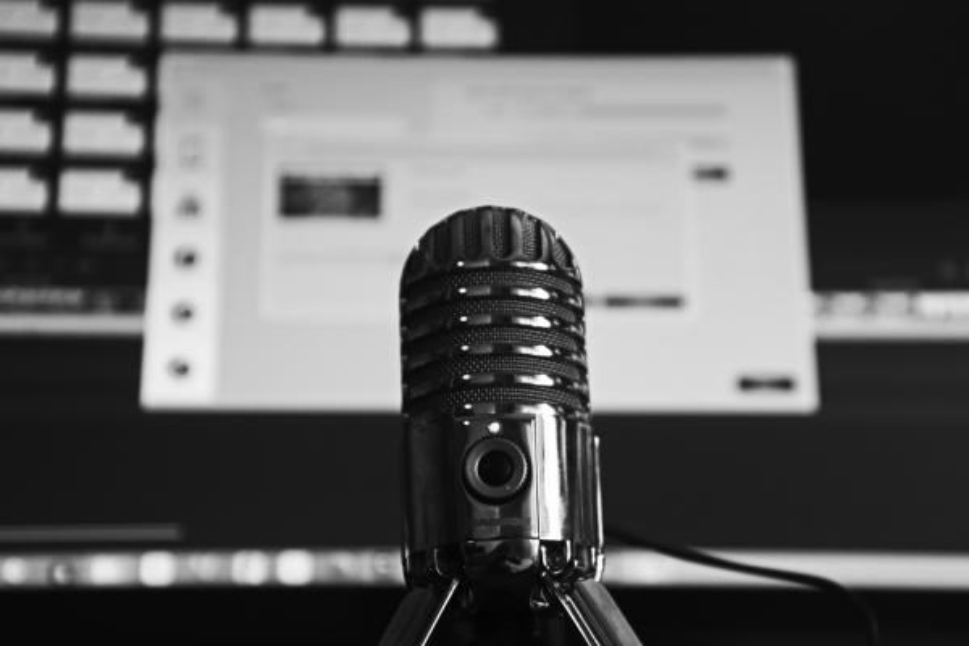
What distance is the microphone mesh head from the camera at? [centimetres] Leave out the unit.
46.9
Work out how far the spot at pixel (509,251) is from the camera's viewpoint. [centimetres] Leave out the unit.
47.1
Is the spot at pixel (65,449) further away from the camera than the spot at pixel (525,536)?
Yes
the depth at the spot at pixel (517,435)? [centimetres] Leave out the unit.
46.6
